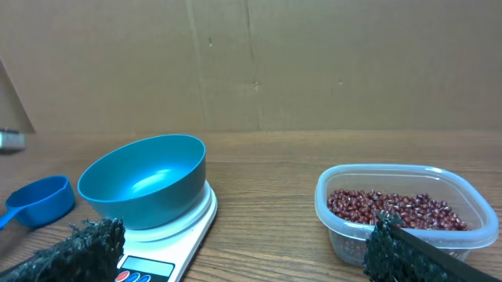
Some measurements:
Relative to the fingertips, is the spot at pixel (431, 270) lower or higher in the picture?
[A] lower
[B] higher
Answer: A
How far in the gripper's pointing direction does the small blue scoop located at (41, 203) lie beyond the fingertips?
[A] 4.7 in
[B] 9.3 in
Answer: B
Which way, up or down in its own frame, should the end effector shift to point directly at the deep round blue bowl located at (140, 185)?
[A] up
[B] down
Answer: B
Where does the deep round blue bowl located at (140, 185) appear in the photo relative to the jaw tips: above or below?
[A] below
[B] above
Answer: B
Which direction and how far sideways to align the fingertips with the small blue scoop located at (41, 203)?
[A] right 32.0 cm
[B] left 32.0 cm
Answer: B
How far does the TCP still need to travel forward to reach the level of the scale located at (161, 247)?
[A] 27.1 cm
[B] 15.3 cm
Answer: B
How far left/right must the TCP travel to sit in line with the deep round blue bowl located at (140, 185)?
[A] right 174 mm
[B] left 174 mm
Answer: B
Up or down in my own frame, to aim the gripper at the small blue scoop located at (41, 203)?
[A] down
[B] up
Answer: A
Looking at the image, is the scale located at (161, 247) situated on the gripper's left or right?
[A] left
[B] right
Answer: A
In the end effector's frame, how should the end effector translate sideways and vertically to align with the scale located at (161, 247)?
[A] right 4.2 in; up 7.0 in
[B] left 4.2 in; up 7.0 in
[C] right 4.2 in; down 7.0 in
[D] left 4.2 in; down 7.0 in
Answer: D
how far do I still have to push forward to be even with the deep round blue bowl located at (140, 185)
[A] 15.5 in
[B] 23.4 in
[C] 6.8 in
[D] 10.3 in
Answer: D
